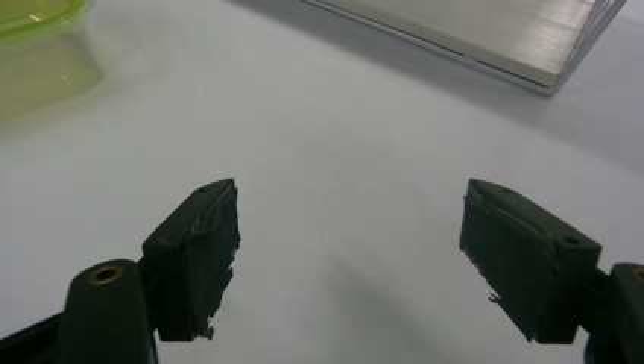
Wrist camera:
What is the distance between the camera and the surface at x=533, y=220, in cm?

7.3

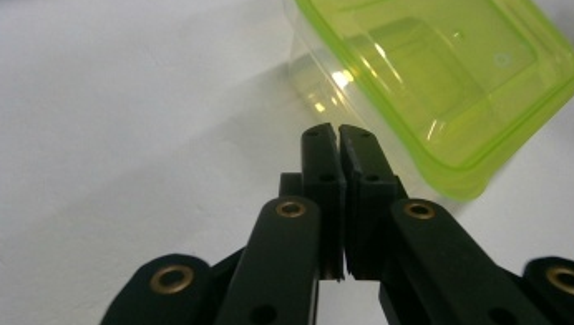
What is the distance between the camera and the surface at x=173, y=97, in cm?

15.8

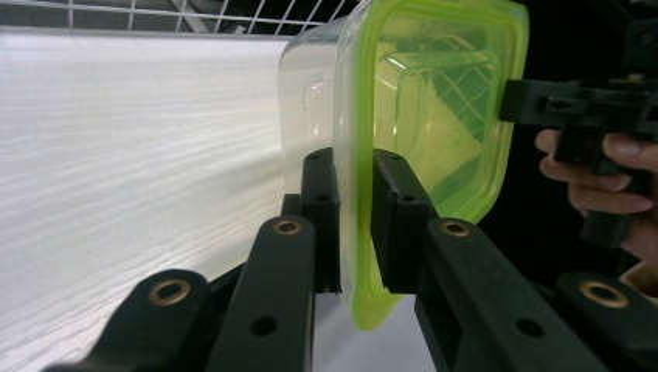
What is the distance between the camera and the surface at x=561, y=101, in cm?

18.7

